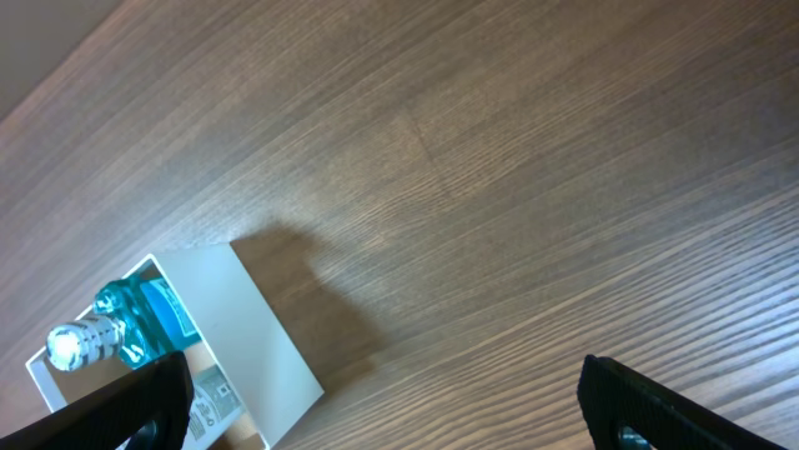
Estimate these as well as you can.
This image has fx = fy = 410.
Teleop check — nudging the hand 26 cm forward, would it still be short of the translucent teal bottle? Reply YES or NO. NO
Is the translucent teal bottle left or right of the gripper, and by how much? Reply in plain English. The sideways correction needed to align the end effector with the translucent teal bottle is 19.4 cm to the left.
